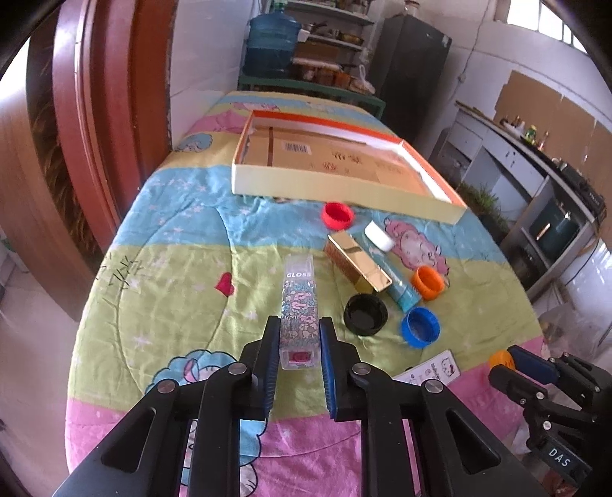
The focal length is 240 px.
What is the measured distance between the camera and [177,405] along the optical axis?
0.061 meters

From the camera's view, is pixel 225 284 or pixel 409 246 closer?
pixel 225 284

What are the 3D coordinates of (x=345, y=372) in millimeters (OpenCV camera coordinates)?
(16, 40, 79)

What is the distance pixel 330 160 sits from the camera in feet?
0.997

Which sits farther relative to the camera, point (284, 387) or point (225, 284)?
point (225, 284)

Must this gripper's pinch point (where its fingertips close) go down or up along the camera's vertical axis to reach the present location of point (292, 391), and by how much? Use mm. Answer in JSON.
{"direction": "down", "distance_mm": 39}

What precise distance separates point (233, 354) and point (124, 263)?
114 millimetres

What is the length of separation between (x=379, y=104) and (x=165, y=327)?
141.2cm

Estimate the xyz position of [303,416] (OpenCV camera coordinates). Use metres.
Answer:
(0.001, 0.087, 0.112)

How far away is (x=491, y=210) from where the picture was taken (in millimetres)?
1079

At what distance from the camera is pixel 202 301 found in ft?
0.475

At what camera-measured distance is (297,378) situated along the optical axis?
0.417 ft

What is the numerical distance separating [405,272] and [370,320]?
0.069 metres

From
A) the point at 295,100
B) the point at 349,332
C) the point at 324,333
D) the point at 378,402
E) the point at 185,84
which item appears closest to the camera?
the point at 378,402

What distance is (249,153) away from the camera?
27.8 cm

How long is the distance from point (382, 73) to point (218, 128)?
2181 mm

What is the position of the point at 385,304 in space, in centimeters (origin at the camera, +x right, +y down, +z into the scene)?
(6.5, 3.3, 17.3)

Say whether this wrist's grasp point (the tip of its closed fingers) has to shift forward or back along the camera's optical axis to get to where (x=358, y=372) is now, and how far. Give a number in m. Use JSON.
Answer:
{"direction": "back", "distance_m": 0.055}

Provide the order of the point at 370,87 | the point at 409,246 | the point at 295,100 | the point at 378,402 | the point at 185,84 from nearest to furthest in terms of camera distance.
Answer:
the point at 378,402, the point at 409,246, the point at 185,84, the point at 295,100, the point at 370,87

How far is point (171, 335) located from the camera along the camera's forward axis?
0.125m

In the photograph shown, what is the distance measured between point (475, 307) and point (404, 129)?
2.520 metres

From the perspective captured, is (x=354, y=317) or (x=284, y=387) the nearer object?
(x=284, y=387)

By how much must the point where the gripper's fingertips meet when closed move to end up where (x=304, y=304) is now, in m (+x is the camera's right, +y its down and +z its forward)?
(0.002, -0.013, -0.011)

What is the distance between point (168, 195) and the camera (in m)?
0.207

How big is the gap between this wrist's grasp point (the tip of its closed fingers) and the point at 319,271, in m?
0.060

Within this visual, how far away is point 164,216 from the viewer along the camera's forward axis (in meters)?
0.188

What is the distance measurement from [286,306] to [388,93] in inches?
95.77
